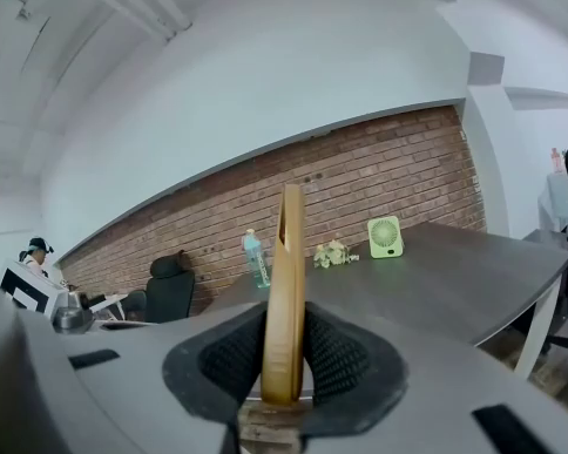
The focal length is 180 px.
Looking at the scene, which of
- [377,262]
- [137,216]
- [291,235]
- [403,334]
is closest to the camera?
[291,235]

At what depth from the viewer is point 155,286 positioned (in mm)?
1100

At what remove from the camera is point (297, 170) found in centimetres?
100.7

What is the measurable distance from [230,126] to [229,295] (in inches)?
35.88

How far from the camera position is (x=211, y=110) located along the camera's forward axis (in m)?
0.91

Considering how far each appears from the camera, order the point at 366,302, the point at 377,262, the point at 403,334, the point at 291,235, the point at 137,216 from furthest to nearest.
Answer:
the point at 137,216 → the point at 377,262 → the point at 366,302 → the point at 403,334 → the point at 291,235

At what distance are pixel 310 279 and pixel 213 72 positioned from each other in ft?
4.45

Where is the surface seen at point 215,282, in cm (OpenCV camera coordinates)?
(-48.7, 39.3, 119.5)

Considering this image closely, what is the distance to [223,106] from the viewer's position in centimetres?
89.3

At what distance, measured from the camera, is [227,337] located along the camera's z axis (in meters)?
0.07

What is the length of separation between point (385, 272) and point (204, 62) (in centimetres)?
158.8

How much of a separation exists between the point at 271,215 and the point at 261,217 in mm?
69

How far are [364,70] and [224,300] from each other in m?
1.40

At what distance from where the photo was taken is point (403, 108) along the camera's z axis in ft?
2.45

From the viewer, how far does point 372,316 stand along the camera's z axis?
378 millimetres

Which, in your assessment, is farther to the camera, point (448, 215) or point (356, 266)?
point (448, 215)

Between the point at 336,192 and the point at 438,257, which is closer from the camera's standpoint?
the point at 438,257

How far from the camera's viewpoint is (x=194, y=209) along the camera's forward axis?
1.16 m

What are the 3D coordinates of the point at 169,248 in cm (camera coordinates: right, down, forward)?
(-88.6, 17.0, 124.6)

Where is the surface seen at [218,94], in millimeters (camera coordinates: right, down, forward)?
(-405, -801, 888)

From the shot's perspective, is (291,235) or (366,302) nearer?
(291,235)

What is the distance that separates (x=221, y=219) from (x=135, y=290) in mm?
1188

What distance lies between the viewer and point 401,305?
36.5cm
